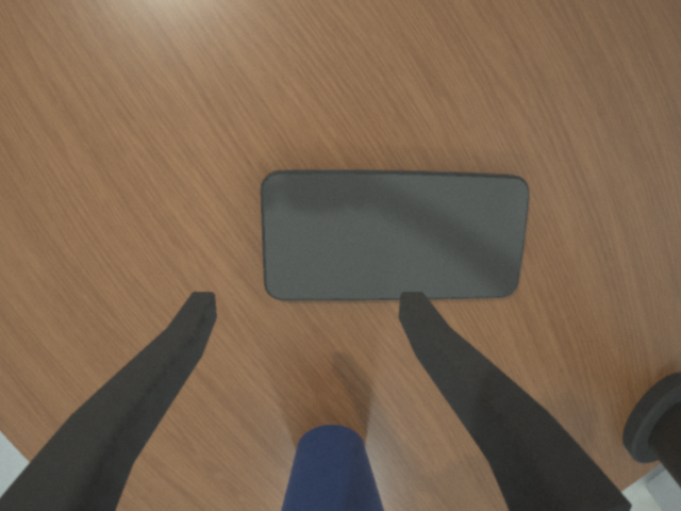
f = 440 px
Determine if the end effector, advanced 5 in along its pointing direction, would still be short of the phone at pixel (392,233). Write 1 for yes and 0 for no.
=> 0
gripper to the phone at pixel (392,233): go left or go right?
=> Right
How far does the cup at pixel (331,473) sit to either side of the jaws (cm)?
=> 1.7 cm to the right
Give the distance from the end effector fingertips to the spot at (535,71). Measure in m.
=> 0.197 m
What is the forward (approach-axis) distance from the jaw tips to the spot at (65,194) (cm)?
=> 11.3 cm
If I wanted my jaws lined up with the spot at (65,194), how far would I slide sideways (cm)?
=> 15.1 cm to the left
